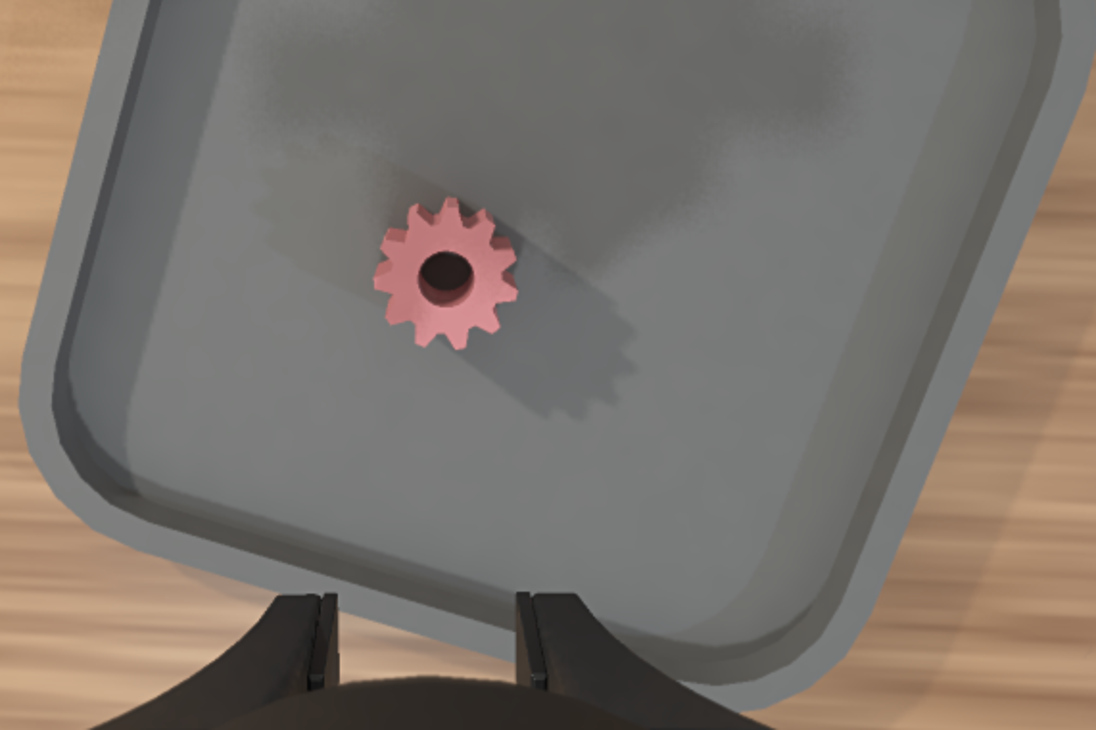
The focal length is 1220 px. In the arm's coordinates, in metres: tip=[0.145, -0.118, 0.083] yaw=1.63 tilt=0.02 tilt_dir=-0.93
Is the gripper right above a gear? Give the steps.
Gear: pixel (446, 302)
Where the gripper would land: (433, 437)
Error right in the image: about 0.002 m
Error up in the image: about 0.030 m
Image right, in the arm's axes = (cos(yaw), sin(yaw)) = (cos(1.63), sin(1.63)) = (-0.059, 0.998)
Image up, in the arm's axes = (-sin(yaw), cos(yaw)) = (-0.998, -0.059)
Move = error right * image right + error up * image up = 0.002 * (-0.059, 0.998) + 0.030 * (-0.998, -0.059) = (-0.030, 0.000) m
Goal = tip + move = (0.145, -0.118) + (-0.030, 0.000) = (0.115, -0.118) m
Length of the move = sqrt((-0.030)^2 + 0.000^2) = 0.030 m
Lined up (within 0.02 m)? 0.030 >= 0.02, so no
